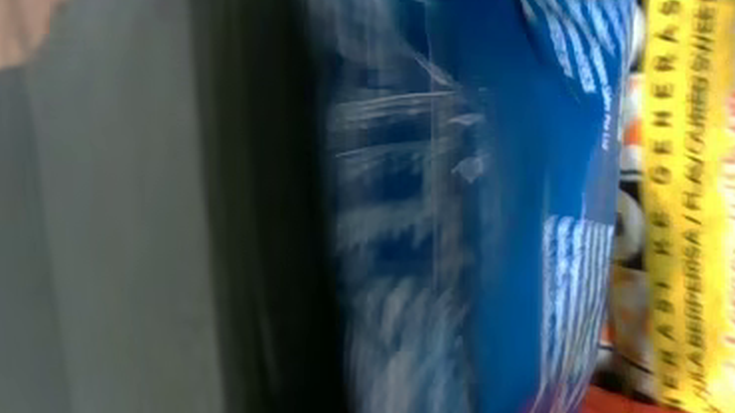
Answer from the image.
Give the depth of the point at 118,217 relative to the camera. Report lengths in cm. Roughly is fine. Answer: 23
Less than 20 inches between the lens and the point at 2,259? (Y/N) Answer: Y
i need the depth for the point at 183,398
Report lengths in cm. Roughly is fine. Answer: 21
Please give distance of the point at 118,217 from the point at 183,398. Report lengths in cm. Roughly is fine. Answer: 6
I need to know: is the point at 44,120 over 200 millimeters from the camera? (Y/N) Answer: Y
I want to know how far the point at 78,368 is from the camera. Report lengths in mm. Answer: 245
